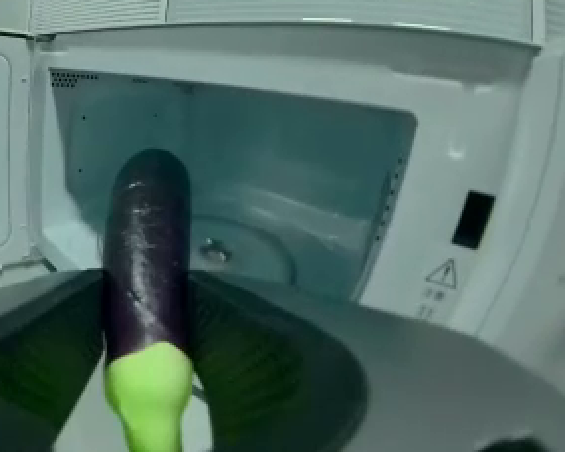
The range from the camera to the spot at pixel (42, 371) is 6.3 cm.
The spot at pixel (401, 219) sits 13.9 cm from the camera.
The spot at pixel (286, 248) has a depth from the camera of 37.7 cm.
In this image, the depth of the spot at pixel (44, 0) is roughly 89.7 cm.
The image puts the spot at pixel (177, 133) at a depth of 41.9 cm.
Measured from the camera, the spot at pixel (34, 131) is 20.0 cm away.
